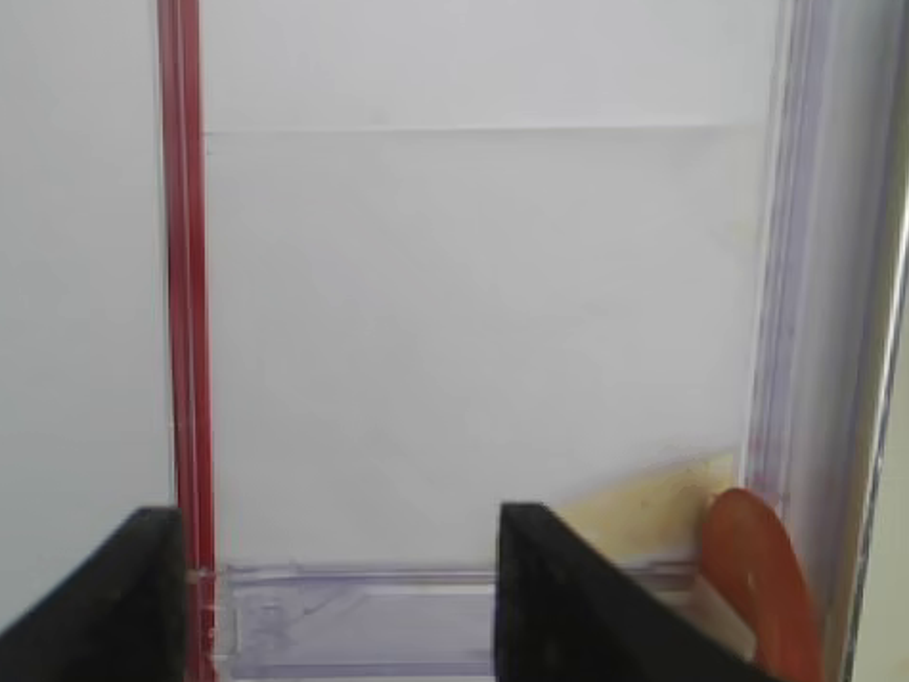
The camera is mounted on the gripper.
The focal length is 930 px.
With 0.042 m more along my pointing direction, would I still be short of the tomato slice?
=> yes
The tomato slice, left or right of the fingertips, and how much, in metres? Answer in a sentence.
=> I'd say 0.105 m right.
